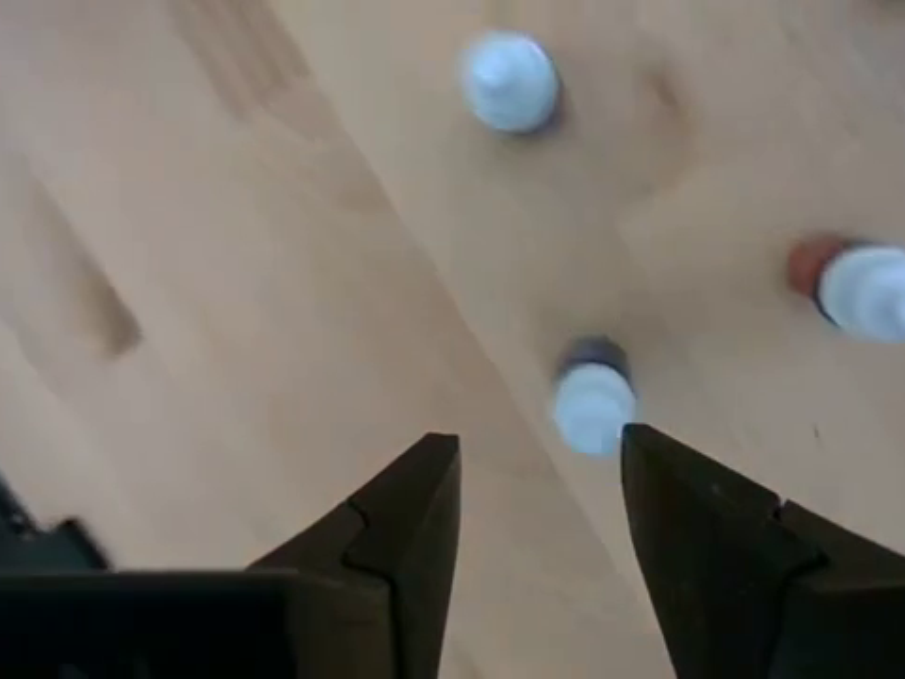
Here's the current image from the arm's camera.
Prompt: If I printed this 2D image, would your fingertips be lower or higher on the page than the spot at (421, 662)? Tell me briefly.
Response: In the 2D image, the fingertips appear higher than the spot at (421, 662).

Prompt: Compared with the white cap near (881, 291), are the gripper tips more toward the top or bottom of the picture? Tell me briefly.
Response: The gripper tips are nearer the bottom of the picture than the white cap near (881, 291).

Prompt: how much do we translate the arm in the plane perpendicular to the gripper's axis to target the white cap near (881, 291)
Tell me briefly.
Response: Translate 60 mm right and 27 mm up.

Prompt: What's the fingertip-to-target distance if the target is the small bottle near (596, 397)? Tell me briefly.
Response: The gap is 39 mm.

